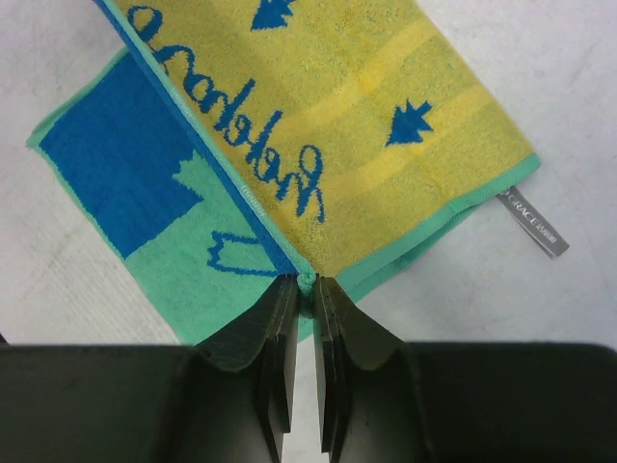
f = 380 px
**Question:** Say the depth of the surface at column 240, row 215.
**Answer:** About 10.5 in

**Question:** Which is farther away in this picture, the surface at column 101, row 341 or the surface at column 291, row 44?
**Answer:** The surface at column 101, row 341

**Question:** If you stretched a string from the surface at column 240, row 215 straight to the surface at column 291, row 44, how long would it be?
**Answer:** About 4.7 in

**Question:** Tell me how far into the scene the surface at column 22, row 158 sits, measured from the camera.
**Answer:** About 11.9 in

**Question:** How much distance separates the camera from the surface at column 568, row 54?
**Answer:** About 9.0 in

**Question:** From where the camera stands, is the surface at column 43, row 198 or the surface at column 604, row 284 closer?
**Answer:** The surface at column 604, row 284

